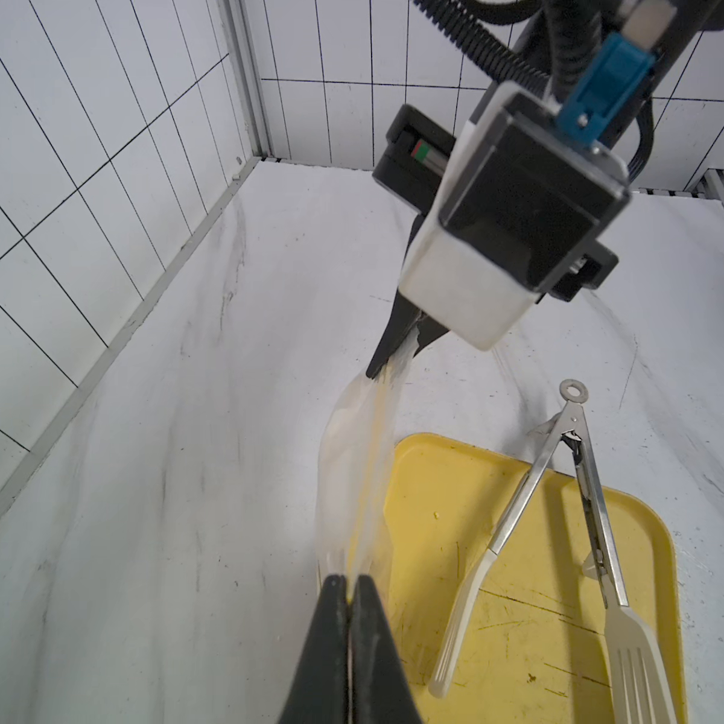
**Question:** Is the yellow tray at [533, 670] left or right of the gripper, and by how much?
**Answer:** Right: 129 millimeters

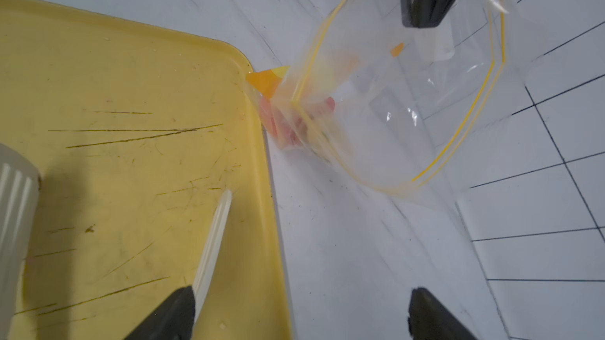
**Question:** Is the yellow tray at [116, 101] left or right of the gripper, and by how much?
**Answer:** Left: 152 millimeters

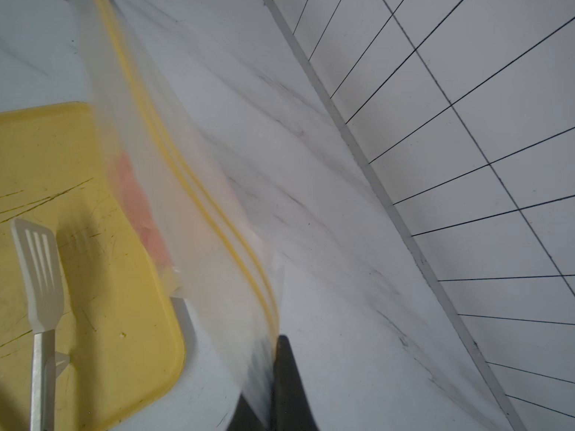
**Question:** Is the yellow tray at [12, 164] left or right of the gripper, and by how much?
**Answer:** Left: 270 millimeters

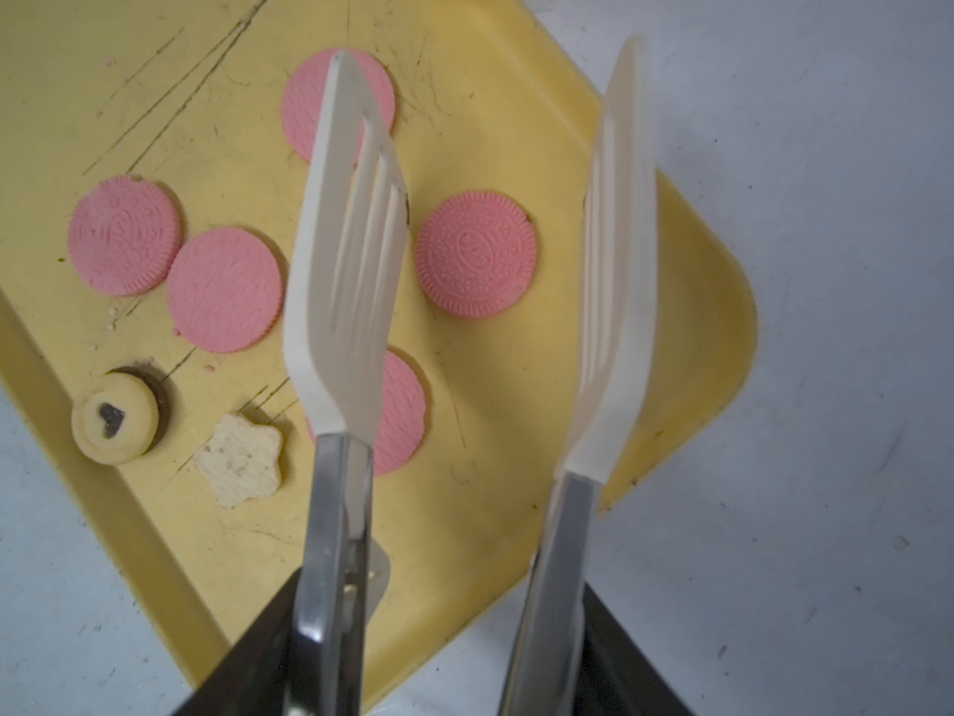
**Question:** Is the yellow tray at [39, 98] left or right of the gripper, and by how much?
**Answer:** Left: 158 millimeters

